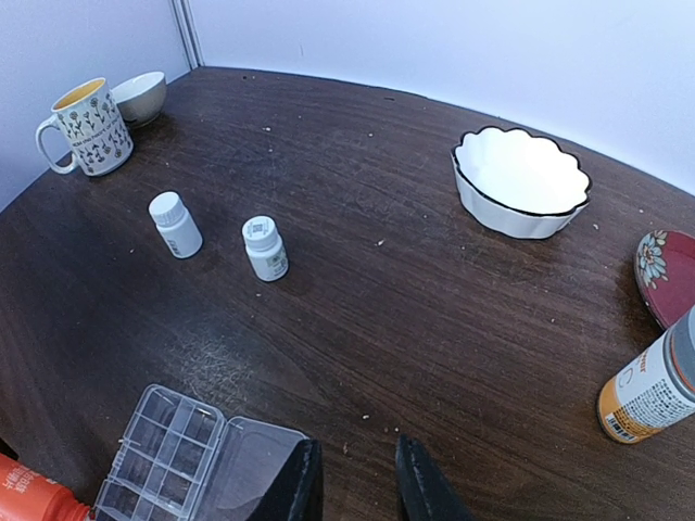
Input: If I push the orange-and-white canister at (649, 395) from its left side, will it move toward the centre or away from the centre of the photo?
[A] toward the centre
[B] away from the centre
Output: [B]
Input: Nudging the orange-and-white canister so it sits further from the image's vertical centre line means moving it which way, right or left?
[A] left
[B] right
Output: [B]
